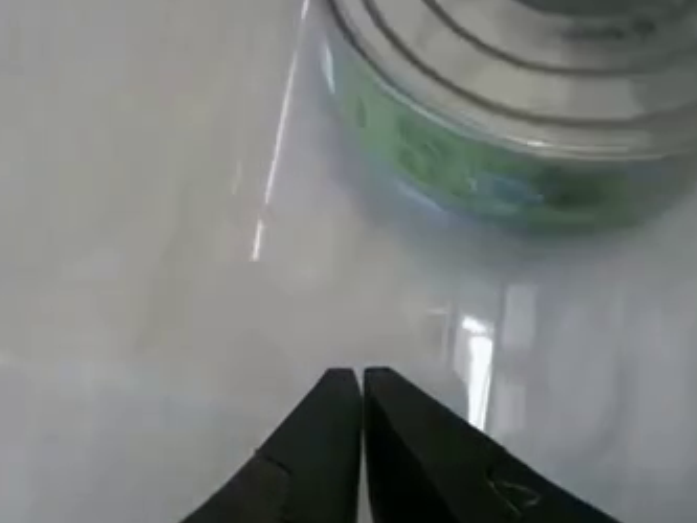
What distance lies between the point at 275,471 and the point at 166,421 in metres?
0.06

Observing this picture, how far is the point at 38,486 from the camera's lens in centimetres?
11.6

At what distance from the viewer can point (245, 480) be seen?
0.07m

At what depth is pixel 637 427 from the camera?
117 mm

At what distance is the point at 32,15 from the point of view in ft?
0.46

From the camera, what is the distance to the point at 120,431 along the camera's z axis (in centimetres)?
11.9

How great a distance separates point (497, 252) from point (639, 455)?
4.1cm

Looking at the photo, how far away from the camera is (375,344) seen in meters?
0.12

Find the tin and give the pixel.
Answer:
[608,40]

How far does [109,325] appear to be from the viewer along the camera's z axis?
0.406 feet

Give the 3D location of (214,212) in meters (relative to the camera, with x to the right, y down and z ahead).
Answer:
(-0.026, -0.009, 0.129)

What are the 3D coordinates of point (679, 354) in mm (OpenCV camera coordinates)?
(56, 16, 120)

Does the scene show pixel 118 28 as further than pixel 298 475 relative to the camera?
Yes

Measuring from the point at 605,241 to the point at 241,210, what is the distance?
6.6 cm

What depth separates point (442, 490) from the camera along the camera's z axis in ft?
0.22

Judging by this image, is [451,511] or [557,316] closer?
[451,511]

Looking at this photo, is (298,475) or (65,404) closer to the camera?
(298,475)

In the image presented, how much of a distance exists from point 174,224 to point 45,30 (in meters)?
0.05
